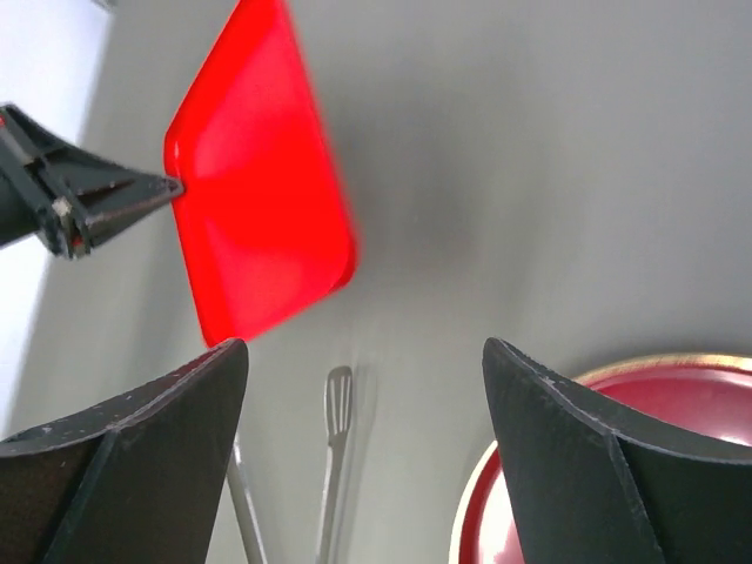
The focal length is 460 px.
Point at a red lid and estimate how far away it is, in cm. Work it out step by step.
Location: (267, 241)
Edge pixels: (218, 38), (285, 317)
Span in pixels = sqrt((285 - 218)**2 + (317 - 38)**2) = 287 px
Real span ~ 18.7 cm
Depth = focal length * real span / span in pixels = 460 * 18.7 / 287 = 30.0 cm
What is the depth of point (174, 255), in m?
0.503
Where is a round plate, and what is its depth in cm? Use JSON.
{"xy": [696, 393], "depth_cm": 28.5}
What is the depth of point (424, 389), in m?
0.367
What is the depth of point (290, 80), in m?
0.251
